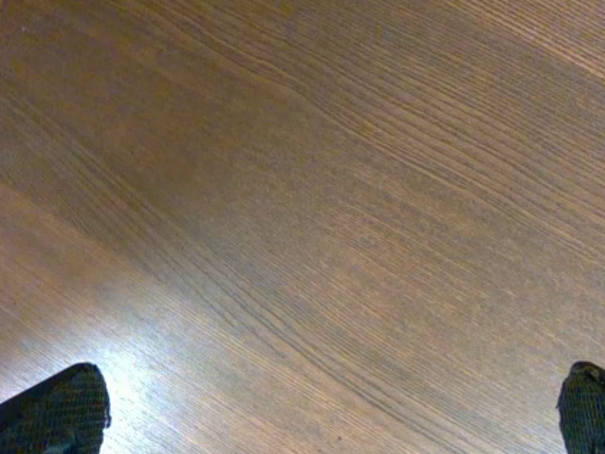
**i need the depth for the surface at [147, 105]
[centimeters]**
37.7 cm from the camera.

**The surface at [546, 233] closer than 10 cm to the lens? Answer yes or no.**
No

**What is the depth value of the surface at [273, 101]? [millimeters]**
The camera is 348 mm from the surface at [273, 101].

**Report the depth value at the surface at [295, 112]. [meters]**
Approximately 0.344 m.

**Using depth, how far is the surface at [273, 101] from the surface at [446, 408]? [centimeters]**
~25.5 cm

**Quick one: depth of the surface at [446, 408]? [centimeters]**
32.3 cm.

